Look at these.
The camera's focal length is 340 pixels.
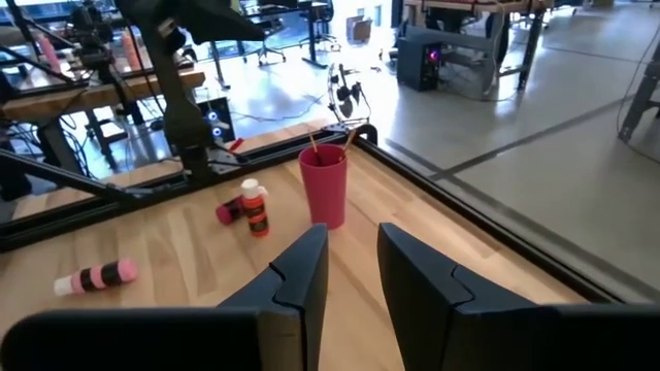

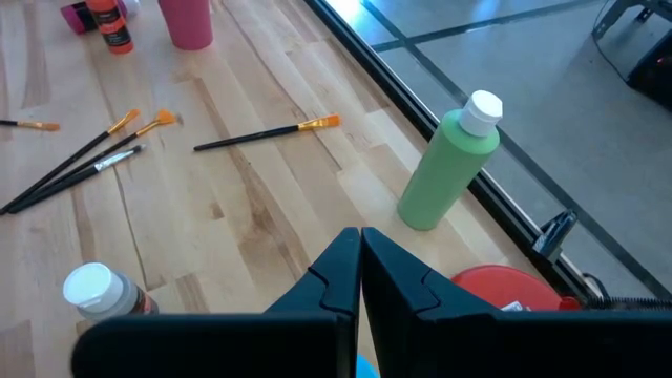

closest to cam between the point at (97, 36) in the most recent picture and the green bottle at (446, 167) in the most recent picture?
Closer: the green bottle at (446, 167) in the most recent picture
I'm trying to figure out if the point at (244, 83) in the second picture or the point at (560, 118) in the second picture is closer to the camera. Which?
Going with the point at (244, 83) in the second picture.
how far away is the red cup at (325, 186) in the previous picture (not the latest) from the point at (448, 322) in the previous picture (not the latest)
Just about 463 mm.
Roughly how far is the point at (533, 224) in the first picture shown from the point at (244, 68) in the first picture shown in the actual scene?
Approximately 4278 mm.
